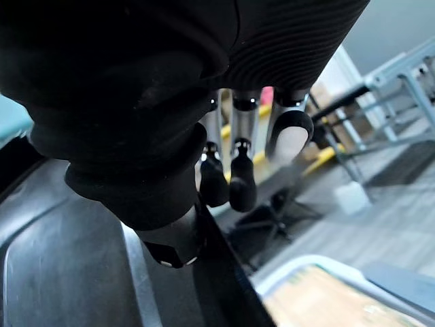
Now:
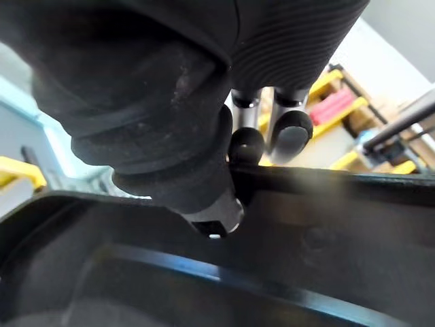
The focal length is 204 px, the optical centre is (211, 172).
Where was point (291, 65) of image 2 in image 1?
on the gripper
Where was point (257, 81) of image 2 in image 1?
on the gripper
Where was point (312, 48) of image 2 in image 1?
on the gripper
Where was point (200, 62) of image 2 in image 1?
on the gripper
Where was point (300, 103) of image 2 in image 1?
on the gripper
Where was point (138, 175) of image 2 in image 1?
on the gripper
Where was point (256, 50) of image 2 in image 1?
on the gripper
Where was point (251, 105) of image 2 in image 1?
on the gripper
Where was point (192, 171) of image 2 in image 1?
on the gripper
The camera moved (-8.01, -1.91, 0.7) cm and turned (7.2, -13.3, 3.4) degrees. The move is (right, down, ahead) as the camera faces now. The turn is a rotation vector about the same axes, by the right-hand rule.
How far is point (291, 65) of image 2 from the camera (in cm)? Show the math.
Match in image 1: it moves with the camera, so can't triangulate
Depth ≈ 7.4 cm
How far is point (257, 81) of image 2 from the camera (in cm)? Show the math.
Match in image 1: it moves with the camera, so can't triangulate
Depth ≈ 8.5 cm
